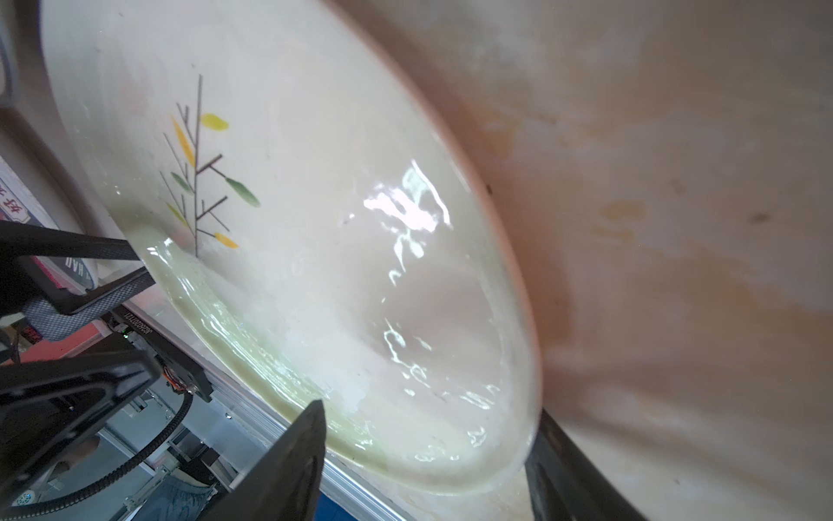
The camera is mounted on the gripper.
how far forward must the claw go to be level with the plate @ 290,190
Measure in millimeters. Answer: Around 14 mm forward.
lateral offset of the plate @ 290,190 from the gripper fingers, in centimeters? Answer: About 3.5 cm to the left.
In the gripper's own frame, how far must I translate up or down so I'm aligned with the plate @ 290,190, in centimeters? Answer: Shift 6.7 cm up.
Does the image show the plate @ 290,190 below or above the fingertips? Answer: The plate @ 290,190 appears above the fingertips in the image.
